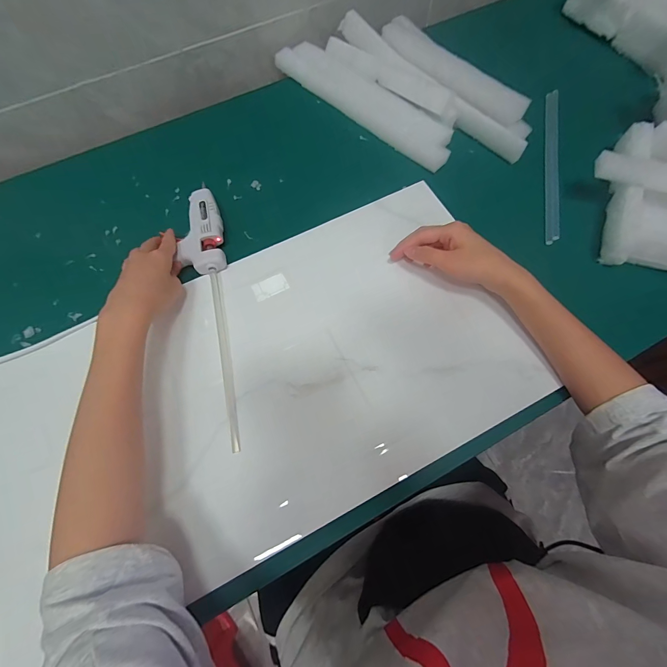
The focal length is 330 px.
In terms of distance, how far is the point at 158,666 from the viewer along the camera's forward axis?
186mm

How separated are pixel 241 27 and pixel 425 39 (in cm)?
27.4

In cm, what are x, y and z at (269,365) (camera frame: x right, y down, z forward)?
(-6.8, 3.4, 35.6)

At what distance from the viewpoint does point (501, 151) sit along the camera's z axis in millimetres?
457

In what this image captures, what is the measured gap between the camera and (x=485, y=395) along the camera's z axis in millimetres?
339

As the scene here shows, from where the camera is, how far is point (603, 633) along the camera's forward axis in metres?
0.20

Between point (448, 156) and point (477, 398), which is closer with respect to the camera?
point (477, 398)

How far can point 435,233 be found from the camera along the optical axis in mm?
354

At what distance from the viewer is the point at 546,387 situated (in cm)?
34.1

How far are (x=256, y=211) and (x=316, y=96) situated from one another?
0.22 metres

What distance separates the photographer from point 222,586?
28.7 centimetres

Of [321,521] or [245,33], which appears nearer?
[321,521]

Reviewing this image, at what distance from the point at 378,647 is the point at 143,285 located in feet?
1.24

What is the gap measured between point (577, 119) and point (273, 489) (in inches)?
24.99

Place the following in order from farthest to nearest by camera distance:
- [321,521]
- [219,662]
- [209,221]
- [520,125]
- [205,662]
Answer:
[219,662] > [520,125] > [209,221] > [321,521] > [205,662]

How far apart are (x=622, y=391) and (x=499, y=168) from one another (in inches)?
12.75

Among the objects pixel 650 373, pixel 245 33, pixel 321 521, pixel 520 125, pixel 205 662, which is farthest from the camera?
pixel 650 373

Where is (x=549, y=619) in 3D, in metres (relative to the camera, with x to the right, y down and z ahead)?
(0.148, 0.196, 0.228)

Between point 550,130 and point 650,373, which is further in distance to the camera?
point 650,373

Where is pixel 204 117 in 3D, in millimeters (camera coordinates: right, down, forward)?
(-191, -322, 496)

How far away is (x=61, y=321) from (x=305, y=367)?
0.29 meters

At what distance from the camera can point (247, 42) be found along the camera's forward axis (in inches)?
20.15

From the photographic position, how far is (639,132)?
0.41 m
